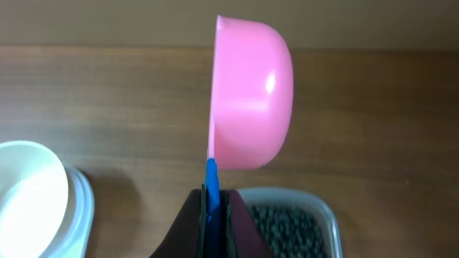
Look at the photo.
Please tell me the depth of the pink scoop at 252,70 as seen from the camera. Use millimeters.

About 110 millimeters.

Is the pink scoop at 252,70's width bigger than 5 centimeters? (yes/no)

no

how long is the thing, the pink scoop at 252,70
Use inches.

Roughly 2.4 inches at its longest.

